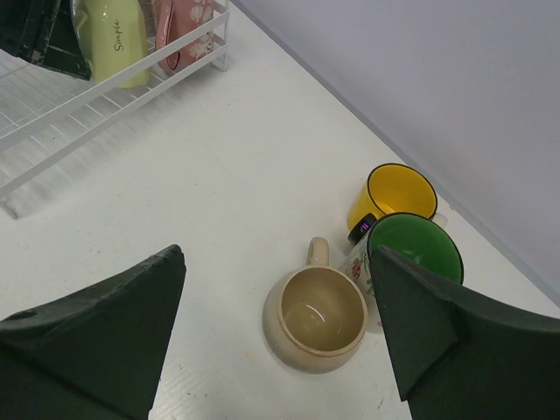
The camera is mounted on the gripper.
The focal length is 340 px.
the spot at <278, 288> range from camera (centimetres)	33
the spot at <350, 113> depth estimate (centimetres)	59
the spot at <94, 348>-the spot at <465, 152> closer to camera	spot at <94, 348>
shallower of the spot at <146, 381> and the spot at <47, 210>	spot at <146, 381>
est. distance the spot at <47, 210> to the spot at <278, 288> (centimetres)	31
